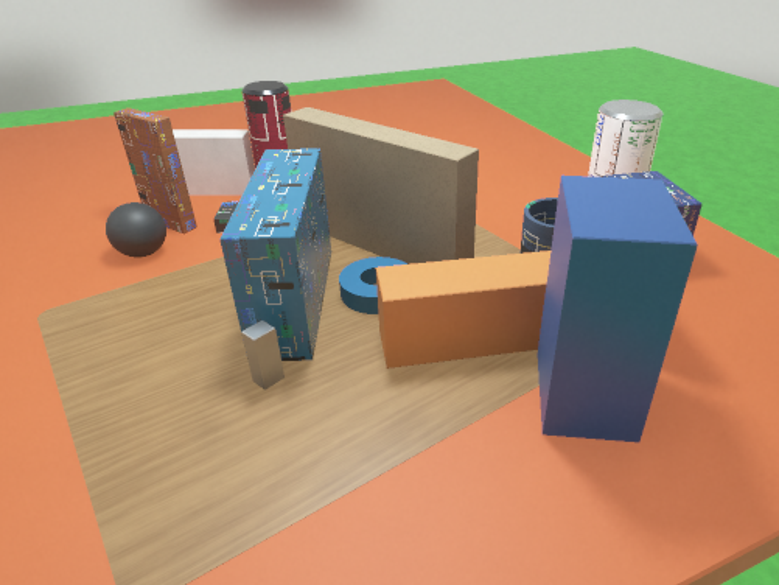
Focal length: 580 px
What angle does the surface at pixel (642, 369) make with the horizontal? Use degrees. 90
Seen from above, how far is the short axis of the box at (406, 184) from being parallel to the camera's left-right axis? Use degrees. 49
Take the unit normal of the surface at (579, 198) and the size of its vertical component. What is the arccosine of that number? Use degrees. 0
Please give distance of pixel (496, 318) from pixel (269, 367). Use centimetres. 18
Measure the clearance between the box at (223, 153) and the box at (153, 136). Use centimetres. 6
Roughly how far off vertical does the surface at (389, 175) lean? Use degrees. 0
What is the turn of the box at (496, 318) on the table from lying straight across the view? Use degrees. 7
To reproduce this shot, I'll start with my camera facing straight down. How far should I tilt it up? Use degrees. 56
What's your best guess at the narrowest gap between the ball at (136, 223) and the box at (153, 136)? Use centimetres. 2
